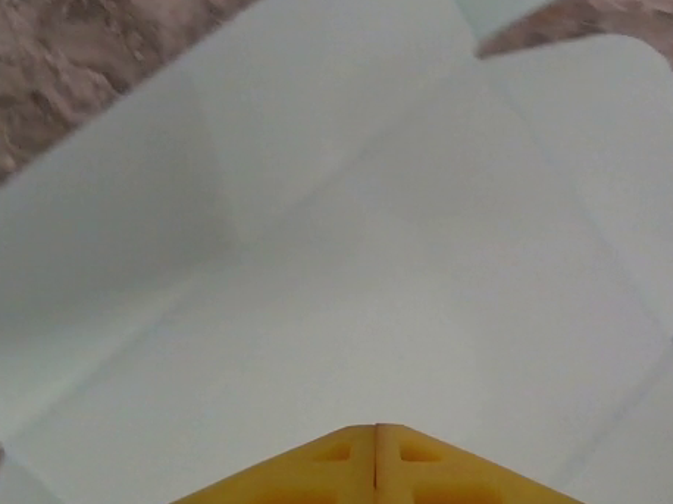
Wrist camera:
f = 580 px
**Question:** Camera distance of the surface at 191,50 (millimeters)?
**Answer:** 130

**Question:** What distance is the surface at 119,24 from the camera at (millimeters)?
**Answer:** 127

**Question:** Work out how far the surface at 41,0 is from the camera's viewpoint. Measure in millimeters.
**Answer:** 123

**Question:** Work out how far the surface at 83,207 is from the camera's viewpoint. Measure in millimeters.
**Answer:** 126

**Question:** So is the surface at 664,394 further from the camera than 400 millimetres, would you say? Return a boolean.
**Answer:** false

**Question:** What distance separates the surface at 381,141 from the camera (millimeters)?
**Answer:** 141

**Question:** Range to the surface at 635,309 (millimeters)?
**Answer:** 159

